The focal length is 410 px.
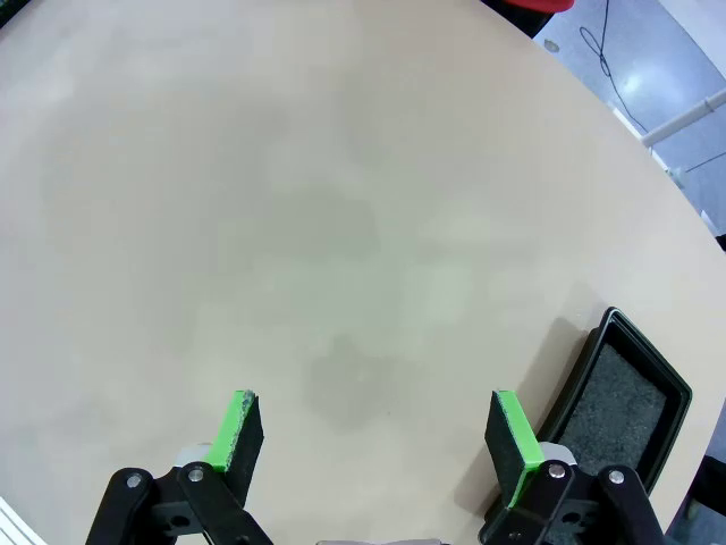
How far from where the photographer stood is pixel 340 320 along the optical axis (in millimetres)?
252

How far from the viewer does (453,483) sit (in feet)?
0.813

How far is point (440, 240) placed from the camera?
27.0 cm

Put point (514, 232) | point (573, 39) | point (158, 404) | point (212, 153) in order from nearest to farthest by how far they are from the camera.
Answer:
point (158, 404), point (212, 153), point (514, 232), point (573, 39)

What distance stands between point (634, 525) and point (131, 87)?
1.198 feet

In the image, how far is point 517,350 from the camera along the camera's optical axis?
0.880 ft

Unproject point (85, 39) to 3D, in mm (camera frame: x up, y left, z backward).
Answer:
(211, 243, -247)

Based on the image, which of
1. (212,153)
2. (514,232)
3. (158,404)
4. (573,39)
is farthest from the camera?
(573,39)

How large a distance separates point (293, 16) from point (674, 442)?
1.564ft

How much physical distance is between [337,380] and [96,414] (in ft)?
0.533

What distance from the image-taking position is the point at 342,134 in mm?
270

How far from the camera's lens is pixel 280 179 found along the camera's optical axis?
10.16 inches

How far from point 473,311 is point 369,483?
132 mm

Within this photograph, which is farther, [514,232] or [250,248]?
[514,232]

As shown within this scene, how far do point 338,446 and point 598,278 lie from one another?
0.766ft

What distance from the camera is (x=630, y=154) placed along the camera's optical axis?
31.7 centimetres

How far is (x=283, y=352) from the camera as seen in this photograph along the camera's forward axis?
0.796ft

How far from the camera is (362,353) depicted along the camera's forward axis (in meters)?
0.251

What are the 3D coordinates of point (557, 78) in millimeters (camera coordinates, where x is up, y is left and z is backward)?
(188, -178, -315)

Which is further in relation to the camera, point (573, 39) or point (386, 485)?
point (573, 39)

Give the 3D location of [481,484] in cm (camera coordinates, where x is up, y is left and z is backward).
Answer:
(-13.9, -8.0, -25.0)

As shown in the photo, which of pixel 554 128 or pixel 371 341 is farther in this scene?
pixel 554 128

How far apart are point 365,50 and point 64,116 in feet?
0.806
